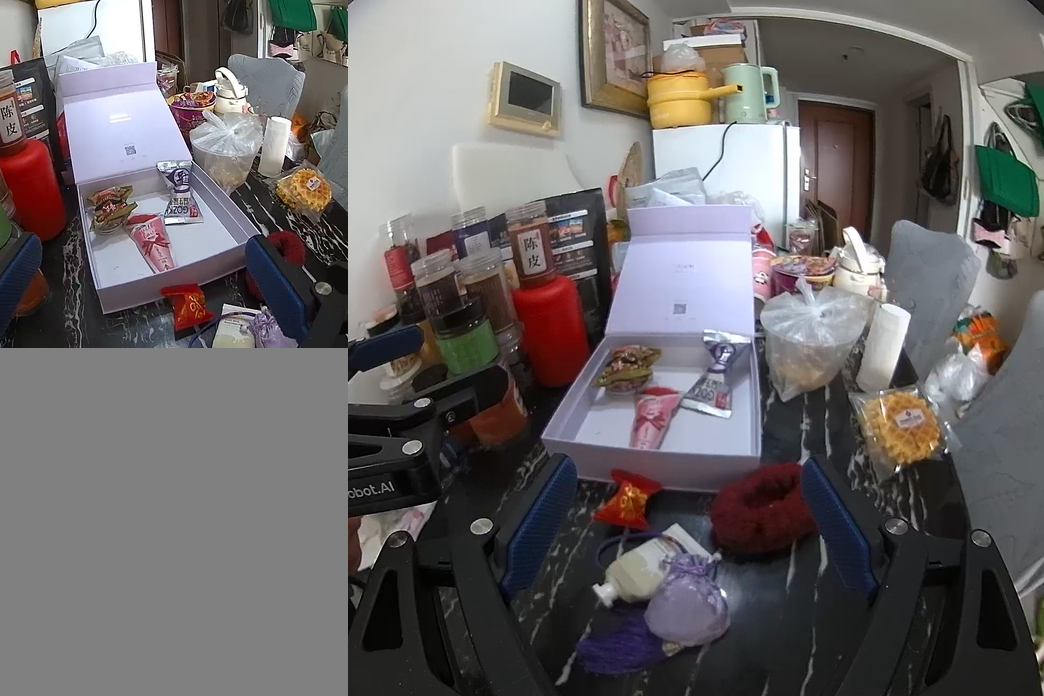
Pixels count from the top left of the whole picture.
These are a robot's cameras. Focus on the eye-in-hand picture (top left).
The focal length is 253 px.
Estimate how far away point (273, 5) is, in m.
1.47
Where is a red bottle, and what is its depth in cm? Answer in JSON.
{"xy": [31, 188], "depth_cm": 34.2}
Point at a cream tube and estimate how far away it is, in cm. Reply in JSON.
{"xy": [233, 345], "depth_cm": 20.8}
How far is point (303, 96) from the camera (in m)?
2.05
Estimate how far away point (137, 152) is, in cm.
47.5
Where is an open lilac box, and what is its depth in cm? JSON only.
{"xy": [229, 209], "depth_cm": 37.4}
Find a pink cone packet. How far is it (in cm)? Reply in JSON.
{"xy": [153, 246], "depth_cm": 35.6}
